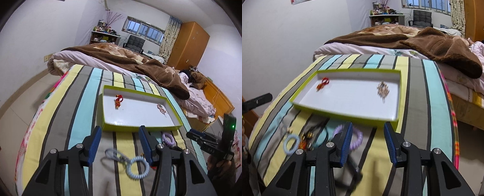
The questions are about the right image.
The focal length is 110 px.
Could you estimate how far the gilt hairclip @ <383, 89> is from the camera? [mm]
251 millimeters.
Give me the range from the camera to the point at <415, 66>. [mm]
312 millimeters.
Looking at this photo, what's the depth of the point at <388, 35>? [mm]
668 millimeters.
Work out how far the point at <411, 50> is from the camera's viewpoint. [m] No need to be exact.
0.50 meters.
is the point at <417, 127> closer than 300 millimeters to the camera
Yes.
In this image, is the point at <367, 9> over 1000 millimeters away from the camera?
Yes.
